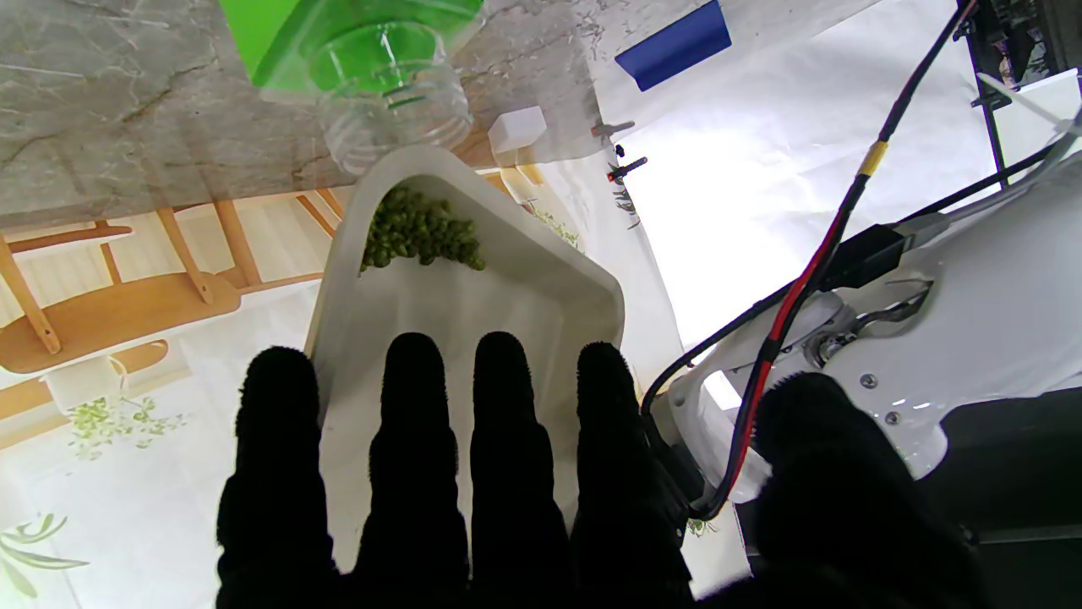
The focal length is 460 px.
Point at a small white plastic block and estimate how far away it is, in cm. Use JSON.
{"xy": [520, 125], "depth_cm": 59.7}
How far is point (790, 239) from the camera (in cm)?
160.5
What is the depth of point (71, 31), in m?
0.217
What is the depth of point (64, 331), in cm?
38.6
